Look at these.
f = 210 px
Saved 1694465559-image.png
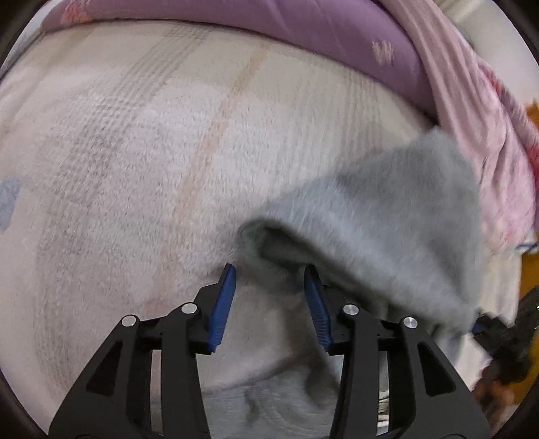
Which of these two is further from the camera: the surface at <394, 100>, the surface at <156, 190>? the surface at <394, 100>
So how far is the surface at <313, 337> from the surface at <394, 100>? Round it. 28cm
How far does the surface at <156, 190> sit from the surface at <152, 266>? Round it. 4cm
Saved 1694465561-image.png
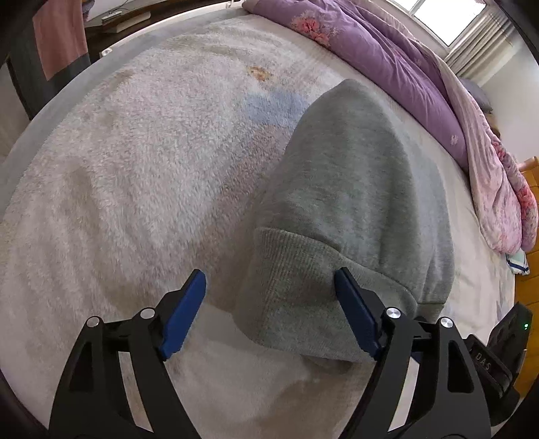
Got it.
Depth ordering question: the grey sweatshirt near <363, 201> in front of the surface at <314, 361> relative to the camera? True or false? true
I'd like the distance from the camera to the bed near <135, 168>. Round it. 14cm
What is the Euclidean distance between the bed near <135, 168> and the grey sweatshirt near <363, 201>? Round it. 17cm
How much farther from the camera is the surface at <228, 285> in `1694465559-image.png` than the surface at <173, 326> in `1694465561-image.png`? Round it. 3cm
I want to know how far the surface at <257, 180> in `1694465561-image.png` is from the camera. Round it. 17cm
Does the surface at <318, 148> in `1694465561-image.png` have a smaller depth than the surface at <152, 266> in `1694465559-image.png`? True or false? false
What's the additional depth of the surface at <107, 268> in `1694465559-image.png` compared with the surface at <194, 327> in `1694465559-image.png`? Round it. 2cm
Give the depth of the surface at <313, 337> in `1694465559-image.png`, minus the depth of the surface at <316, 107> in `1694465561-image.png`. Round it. -3cm
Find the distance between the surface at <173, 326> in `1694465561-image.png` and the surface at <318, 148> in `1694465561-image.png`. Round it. 12cm
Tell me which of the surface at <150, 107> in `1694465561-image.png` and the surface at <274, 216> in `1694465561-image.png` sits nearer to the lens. the surface at <274, 216> in `1694465561-image.png`
